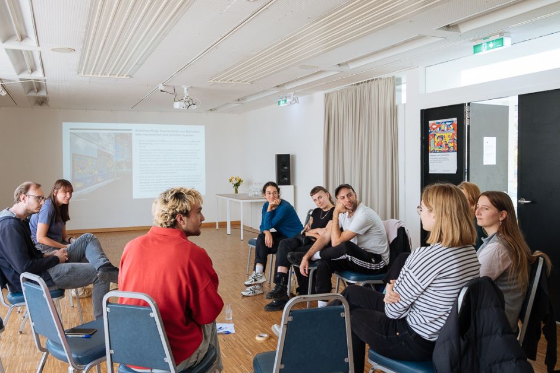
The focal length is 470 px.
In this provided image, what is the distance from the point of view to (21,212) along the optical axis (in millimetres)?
3442

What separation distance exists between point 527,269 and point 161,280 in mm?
1855

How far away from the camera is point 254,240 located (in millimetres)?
5339

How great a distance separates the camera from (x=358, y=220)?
3827 millimetres

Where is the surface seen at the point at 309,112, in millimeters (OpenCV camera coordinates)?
(469, -1182, 7496)

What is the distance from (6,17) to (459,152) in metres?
4.36

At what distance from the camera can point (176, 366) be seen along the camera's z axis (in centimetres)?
194

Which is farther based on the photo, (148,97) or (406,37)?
(148,97)

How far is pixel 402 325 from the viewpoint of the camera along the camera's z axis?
2.19 metres

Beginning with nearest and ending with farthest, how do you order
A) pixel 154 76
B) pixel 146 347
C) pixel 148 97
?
1. pixel 146 347
2. pixel 154 76
3. pixel 148 97

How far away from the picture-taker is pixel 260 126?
30.9 feet

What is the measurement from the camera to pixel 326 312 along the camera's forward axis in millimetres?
1852

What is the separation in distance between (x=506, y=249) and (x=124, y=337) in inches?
77.7

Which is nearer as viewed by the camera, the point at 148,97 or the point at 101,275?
the point at 101,275

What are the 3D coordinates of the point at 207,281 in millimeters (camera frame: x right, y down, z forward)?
(-314, 415, 2038)

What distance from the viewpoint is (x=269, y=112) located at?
8.94 meters

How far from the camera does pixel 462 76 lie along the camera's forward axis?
484cm

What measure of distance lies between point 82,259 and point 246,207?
6.08m

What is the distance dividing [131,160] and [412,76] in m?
6.35

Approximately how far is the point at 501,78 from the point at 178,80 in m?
3.82

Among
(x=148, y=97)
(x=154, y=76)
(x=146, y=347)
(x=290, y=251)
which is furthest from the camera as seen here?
(x=148, y=97)

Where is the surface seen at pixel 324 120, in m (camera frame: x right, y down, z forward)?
(0.67, -0.98, 6.97)
